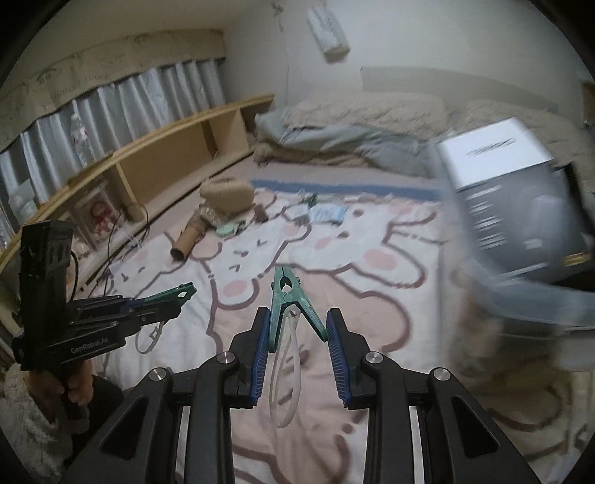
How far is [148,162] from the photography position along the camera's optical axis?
0.847 meters

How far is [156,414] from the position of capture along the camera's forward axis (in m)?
0.046

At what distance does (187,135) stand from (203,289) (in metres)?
1.019

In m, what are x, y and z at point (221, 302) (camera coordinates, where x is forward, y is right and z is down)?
(0.379, -0.136, 0.080)

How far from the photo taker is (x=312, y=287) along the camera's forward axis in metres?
0.366

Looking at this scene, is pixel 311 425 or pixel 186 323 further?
pixel 186 323

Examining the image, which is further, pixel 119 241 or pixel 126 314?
pixel 119 241

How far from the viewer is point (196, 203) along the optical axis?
743 mm

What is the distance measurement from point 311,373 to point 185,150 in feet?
4.007

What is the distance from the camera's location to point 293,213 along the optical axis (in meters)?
0.578

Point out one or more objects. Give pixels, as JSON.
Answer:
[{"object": "black-and-white box", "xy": [521, 186]}]

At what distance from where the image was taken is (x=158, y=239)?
56.9cm

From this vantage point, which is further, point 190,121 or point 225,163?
point 225,163

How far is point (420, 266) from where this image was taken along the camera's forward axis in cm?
35.2

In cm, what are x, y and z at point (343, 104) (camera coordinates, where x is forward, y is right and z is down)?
(77.0, 17.8, -61.5)

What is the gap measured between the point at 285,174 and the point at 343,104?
387 mm

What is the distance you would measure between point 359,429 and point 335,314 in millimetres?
173

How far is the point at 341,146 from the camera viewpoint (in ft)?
2.549
